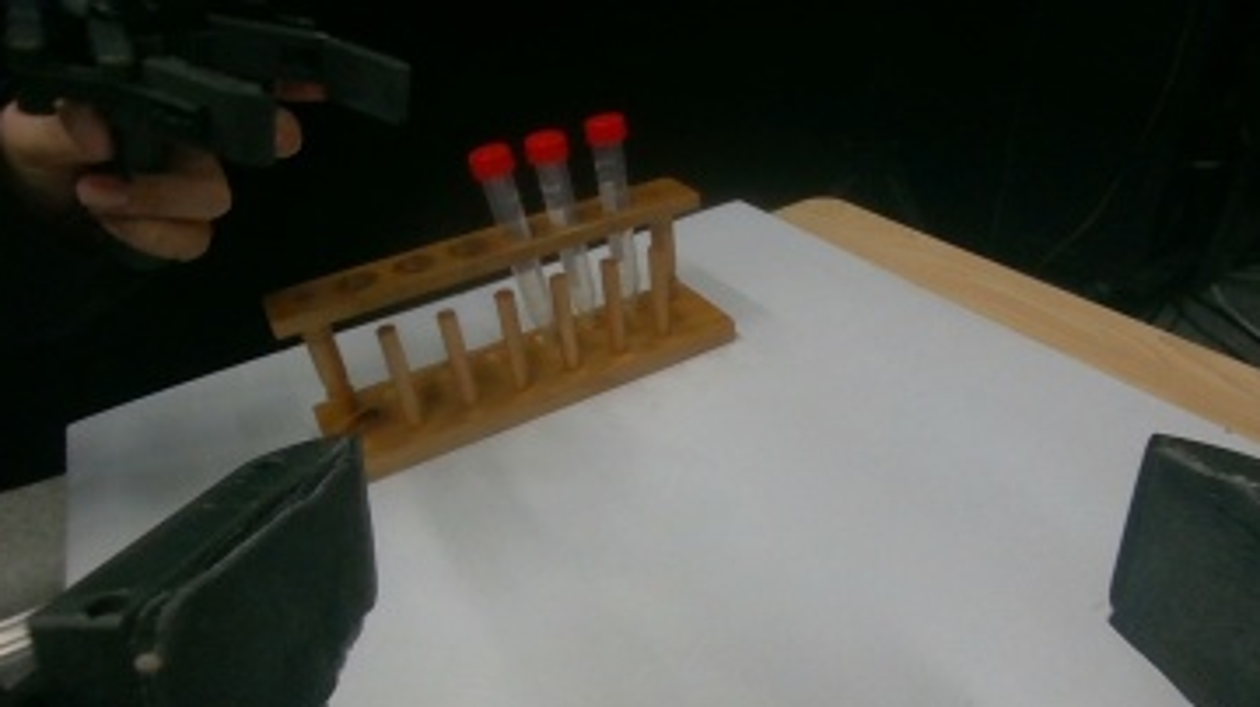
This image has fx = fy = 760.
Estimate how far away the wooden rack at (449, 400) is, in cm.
41.3
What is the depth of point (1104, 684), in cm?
26.8
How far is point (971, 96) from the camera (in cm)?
142.2
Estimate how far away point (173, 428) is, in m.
0.444
